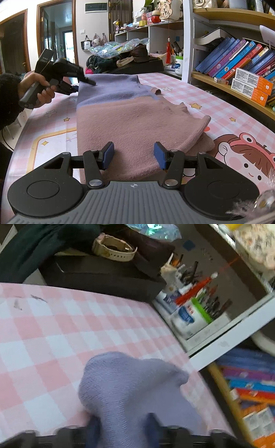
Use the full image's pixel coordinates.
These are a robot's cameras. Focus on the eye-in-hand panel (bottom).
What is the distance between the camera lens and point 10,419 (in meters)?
0.102

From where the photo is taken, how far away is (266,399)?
1.598 feet

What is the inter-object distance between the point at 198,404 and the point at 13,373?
13.58 inches

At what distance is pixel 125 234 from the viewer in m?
0.421

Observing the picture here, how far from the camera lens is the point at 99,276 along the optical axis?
329 mm

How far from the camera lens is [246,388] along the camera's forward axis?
51.5cm

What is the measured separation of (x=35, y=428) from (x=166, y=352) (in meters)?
0.312

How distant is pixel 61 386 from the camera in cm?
15.5

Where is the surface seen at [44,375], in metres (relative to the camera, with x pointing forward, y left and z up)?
(0.147, 0.075, -0.030)

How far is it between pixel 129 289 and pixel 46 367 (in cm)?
29.9

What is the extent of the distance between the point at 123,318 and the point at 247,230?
41.6cm

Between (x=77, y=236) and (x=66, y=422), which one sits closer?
(x=66, y=422)

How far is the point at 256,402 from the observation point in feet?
1.621

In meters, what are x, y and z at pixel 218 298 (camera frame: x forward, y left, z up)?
(0.700, -0.301, 0.147)

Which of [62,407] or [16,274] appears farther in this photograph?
[16,274]

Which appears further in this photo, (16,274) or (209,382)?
(209,382)

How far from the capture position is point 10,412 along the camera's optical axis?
0.345 ft

